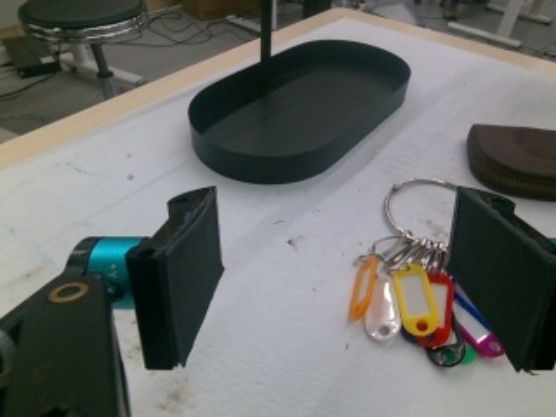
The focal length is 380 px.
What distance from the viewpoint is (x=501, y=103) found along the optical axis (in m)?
0.448

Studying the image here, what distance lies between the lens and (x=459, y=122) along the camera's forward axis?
41.1 cm

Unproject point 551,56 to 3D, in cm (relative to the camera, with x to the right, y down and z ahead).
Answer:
(167.5, -93.2, 218.5)

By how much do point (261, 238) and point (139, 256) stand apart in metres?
0.214

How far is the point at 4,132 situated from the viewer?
1383 mm

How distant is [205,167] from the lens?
0.344 metres

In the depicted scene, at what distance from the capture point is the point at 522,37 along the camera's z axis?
238.6cm

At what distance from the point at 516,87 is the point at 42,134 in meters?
0.566

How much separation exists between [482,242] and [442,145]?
31.9cm

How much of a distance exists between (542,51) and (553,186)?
2586mm

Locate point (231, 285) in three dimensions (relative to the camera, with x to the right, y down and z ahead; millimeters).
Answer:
(-30, 51, 254)

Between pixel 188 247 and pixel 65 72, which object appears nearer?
pixel 188 247

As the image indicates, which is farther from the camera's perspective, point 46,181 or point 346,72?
point 346,72

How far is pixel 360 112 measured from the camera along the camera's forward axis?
16.64 inches

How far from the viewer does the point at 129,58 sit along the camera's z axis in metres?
1.996

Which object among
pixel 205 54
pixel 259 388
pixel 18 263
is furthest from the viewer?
pixel 205 54

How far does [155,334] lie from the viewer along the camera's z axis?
7.5 cm
